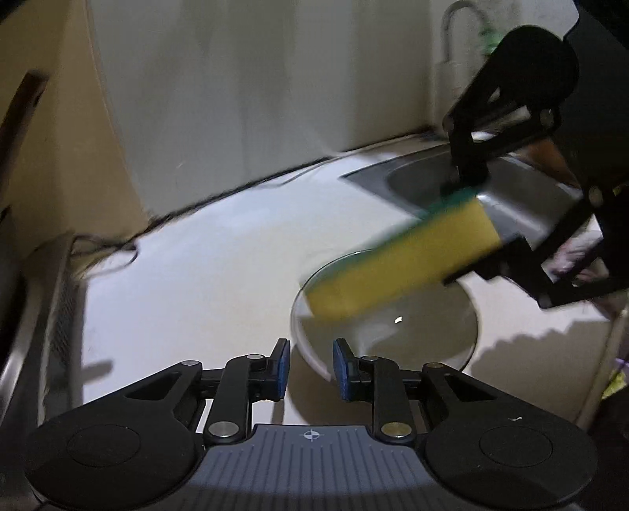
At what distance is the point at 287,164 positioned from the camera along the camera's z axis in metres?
0.477

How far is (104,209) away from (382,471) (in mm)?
446

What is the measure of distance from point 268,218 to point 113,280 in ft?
0.754

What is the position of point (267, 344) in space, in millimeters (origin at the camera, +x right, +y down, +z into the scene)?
(-36, 58, 240)

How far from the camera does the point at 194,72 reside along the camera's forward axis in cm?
30.8

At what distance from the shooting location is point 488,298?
24.6cm

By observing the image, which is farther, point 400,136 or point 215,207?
point 400,136

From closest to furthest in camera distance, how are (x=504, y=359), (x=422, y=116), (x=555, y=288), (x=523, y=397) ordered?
(x=555, y=288), (x=523, y=397), (x=504, y=359), (x=422, y=116)

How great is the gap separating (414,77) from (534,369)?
59.2 cm

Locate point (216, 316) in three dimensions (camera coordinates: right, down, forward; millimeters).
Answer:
(-90, 40, 269)

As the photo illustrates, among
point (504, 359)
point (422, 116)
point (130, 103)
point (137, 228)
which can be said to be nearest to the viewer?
point (504, 359)

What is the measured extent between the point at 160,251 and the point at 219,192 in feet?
0.464

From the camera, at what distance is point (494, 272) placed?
115 mm

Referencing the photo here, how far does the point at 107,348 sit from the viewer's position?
247 millimetres

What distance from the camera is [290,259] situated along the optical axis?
318 mm

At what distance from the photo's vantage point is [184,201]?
41.7 centimetres

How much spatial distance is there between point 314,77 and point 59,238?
0.447 meters

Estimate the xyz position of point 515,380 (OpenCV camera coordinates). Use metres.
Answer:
(0.163, 0.084, 0.181)

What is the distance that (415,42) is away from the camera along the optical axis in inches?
17.23

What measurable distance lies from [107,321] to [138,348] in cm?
7.2

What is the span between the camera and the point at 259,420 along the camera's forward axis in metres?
0.190

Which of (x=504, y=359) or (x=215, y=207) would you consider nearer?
(x=504, y=359)
